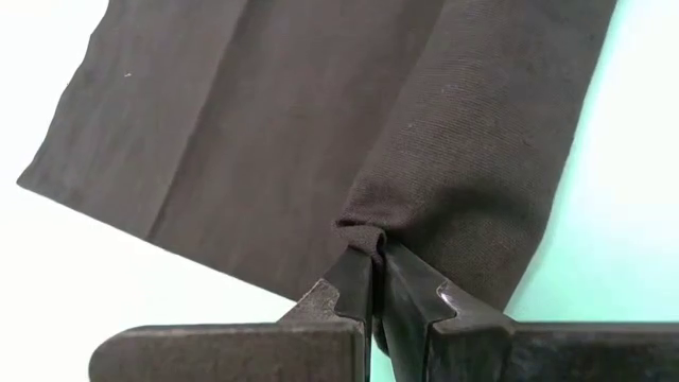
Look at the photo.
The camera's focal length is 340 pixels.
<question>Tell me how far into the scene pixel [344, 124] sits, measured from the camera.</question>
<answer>16.5 centimetres</answer>
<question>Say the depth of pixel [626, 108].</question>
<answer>13.7 centimetres</answer>
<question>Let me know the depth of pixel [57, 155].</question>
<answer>22.4 centimetres</answer>
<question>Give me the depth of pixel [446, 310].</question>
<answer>6.2 centimetres</answer>
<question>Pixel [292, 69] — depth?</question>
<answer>18.3 centimetres</answer>
